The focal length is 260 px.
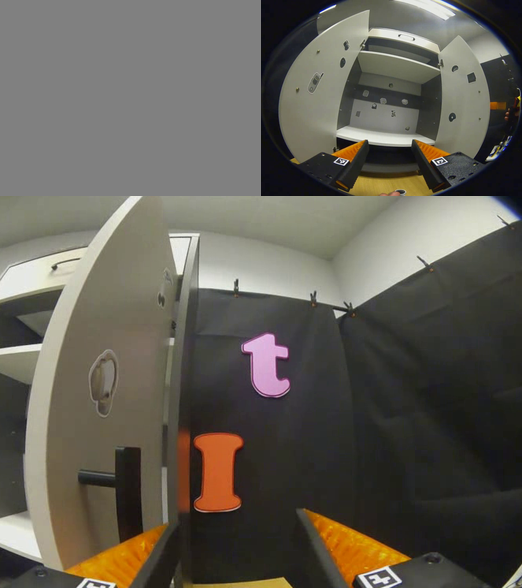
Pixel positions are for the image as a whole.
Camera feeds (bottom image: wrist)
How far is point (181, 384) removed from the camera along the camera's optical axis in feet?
1.027

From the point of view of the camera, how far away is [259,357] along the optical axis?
2.741 feet

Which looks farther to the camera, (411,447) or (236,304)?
(236,304)

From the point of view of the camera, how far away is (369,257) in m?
1.349

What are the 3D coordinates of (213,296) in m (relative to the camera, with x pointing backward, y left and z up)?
(-0.889, 0.169, 0.422)

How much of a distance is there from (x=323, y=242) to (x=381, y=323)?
4.161 feet

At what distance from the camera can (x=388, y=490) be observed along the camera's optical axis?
69.6 centimetres

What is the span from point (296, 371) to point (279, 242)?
145.2 centimetres

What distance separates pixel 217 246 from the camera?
1.417m

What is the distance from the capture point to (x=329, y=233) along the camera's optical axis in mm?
1489

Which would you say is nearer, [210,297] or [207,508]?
[207,508]

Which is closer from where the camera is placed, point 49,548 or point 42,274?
point 49,548

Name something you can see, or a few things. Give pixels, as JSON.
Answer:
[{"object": "dark handle", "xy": [125, 493]}]

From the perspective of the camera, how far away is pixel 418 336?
69.6cm

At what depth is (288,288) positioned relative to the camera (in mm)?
1431

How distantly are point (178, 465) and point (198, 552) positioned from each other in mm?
591

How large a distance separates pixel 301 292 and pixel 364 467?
1.187m

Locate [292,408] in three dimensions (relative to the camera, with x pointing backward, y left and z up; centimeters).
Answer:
(-81.7, -10.4, -6.0)
